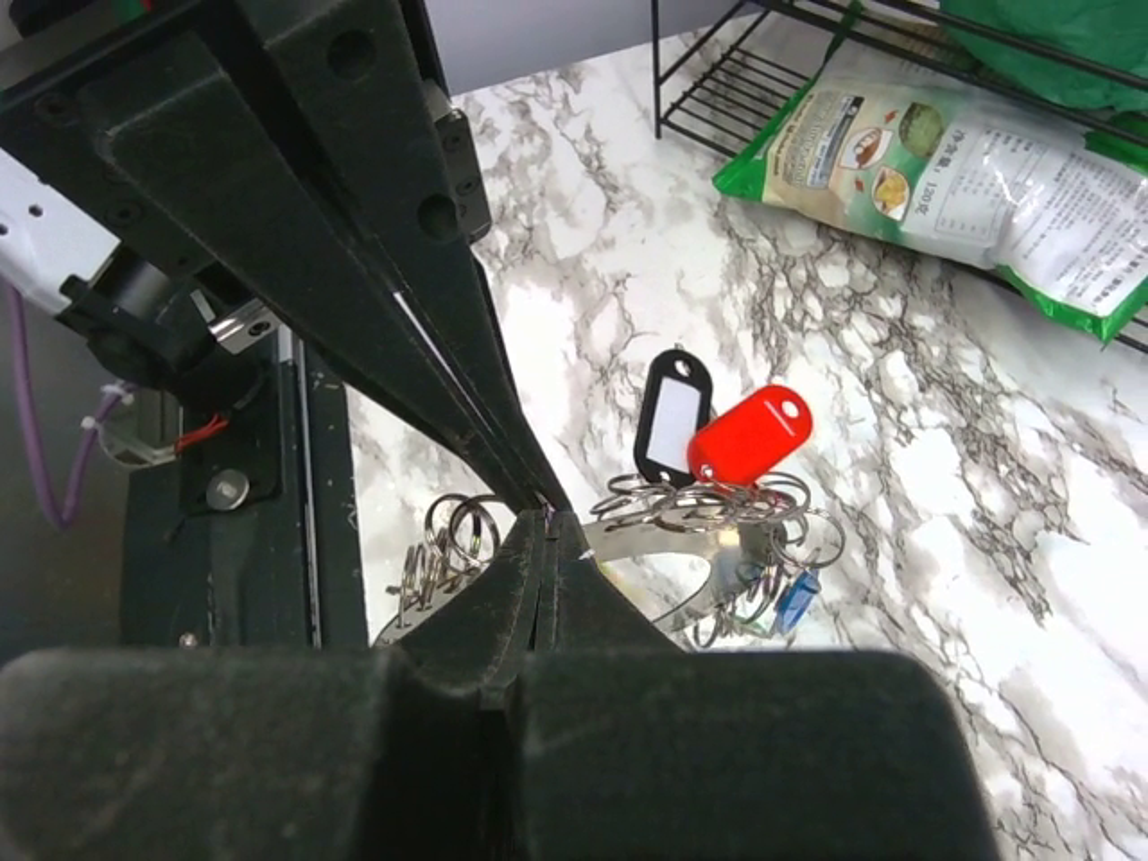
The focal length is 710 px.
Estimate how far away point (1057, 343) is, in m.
0.45
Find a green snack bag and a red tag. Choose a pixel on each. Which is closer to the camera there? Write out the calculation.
Green snack bag: at (890, 151), depth ≈ 42.7 cm
Red tag: at (747, 440), depth ≈ 21.6 cm
Comparison: 21.6 < 42.7
Answer: red tag
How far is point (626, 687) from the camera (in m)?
0.03
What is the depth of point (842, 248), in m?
0.51
